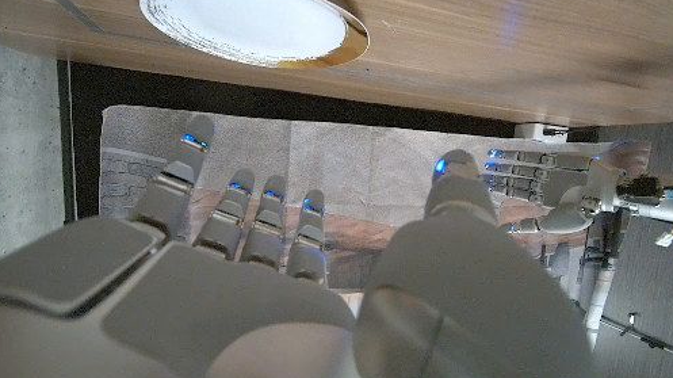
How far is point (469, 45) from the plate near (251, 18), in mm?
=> about 274 mm
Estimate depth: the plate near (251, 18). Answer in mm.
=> about 346 mm
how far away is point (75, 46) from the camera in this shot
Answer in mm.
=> about 502 mm
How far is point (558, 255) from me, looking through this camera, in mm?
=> about 1105 mm
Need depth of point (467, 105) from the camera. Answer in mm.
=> about 775 mm
